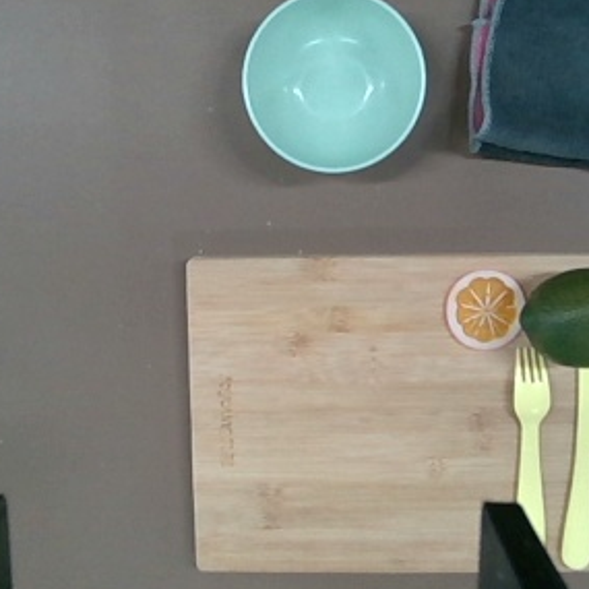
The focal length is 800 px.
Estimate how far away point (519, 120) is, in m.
0.545
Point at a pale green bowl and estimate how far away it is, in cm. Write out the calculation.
Location: (333, 81)
Edges: (242, 80), (424, 80)
Size in the image = 424 - 242 = 182 px
Actual size ≈ 12.1 cm
Depth = focal length · actual size / size in the image = 800 · 12.1 / 182 = 53.2 cm
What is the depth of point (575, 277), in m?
0.527
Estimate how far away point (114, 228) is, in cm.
59.4
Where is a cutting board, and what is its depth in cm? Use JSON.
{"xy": [356, 437], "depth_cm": 58.8}
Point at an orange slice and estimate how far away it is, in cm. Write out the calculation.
Location: (486, 302)
Edges: (485, 271), (485, 348)
Size in the image = 348 - 271 = 77 px
Actual size ≈ 5.5 cm
Depth = focal length · actual size / size in the image = 800 · 5.5 / 77 = 57.1 cm
